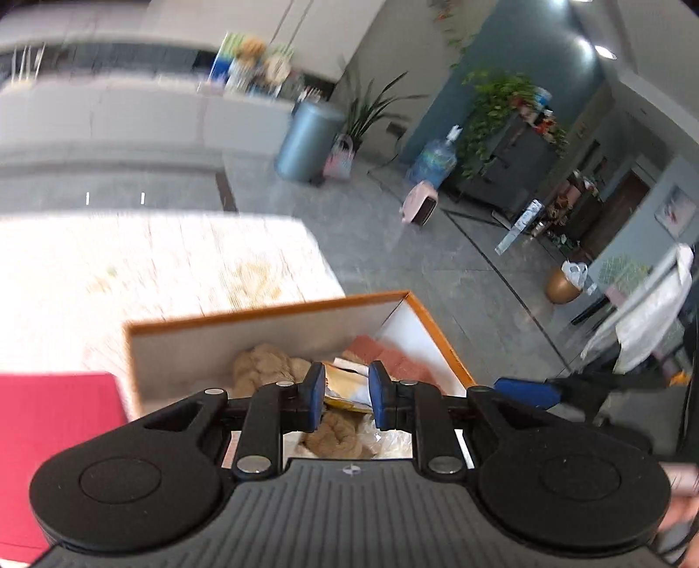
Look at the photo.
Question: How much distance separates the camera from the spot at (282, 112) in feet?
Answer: 4.7 feet.

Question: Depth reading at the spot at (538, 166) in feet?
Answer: 8.7 feet.

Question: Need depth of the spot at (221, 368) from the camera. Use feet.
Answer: 0.9 feet.

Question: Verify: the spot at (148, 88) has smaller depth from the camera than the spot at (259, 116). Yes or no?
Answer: Yes.

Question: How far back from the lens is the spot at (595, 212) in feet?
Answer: 12.7 feet.

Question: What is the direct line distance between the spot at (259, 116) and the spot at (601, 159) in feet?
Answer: 15.5 feet.

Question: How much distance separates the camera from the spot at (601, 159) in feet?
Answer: 11.2 feet.

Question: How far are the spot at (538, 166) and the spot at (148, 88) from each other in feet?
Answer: 10.5 feet.

